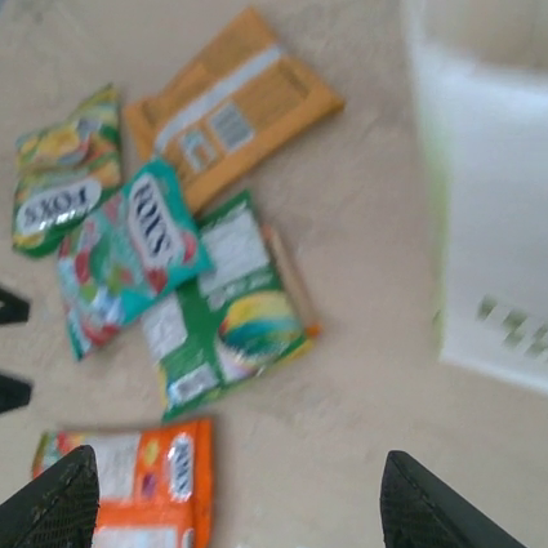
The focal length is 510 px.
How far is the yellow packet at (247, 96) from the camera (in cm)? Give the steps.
Physical size ~ 14.4 cm
Edge pixels: (169, 161), (294, 58)
Apparent size = sqrt((294 - 169)**2 + (161 - 58)**2) = 162 px
Distance from the camera = focal length * physical size / apparent size = 510 * 14.4 / 162 = 45.3 cm
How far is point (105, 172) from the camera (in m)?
0.504
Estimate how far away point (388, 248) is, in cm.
38.8
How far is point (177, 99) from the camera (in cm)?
47.2
